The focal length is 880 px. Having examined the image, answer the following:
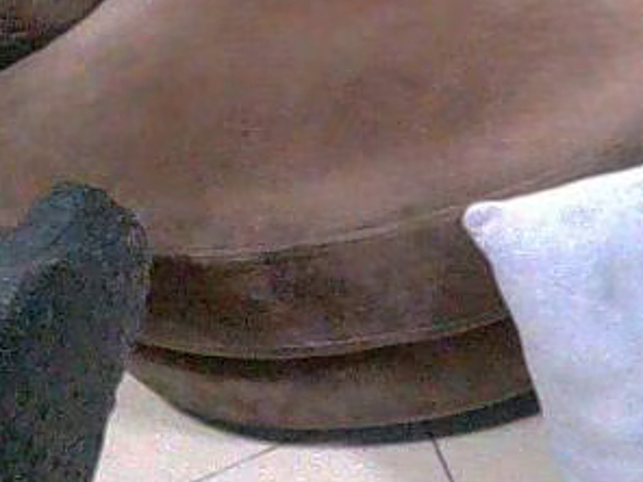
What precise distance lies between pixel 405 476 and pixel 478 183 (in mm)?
377

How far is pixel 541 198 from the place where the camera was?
0.597 metres

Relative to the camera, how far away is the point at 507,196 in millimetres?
612

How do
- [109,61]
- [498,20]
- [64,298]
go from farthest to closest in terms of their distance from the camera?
[109,61]
[498,20]
[64,298]

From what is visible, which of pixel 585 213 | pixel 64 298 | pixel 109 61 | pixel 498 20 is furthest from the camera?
pixel 109 61

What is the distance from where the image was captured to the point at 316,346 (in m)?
0.731

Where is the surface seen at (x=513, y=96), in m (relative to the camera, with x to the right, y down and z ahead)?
(0.138, -0.104, 0.621)

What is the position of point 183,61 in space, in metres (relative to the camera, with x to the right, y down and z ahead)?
(-0.115, -0.150, 0.733)

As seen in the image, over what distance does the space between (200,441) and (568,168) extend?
0.539m

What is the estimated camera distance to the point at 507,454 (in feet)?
2.806

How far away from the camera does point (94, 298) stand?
3.51 inches

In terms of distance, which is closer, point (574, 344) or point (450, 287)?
point (574, 344)

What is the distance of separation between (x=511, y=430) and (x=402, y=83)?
0.396 m

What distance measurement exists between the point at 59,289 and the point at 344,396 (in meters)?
0.748

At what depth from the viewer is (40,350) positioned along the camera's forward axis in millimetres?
76

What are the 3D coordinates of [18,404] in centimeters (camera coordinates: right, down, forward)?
(-2.4, 1.3, 7.2)

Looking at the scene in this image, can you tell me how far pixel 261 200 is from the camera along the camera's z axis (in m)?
0.640

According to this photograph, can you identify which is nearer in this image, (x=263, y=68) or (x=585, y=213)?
(x=585, y=213)

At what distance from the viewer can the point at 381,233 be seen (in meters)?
0.629

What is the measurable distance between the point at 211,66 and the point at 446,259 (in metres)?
0.249

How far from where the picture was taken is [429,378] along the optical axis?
2.593ft

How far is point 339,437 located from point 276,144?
1.275 ft
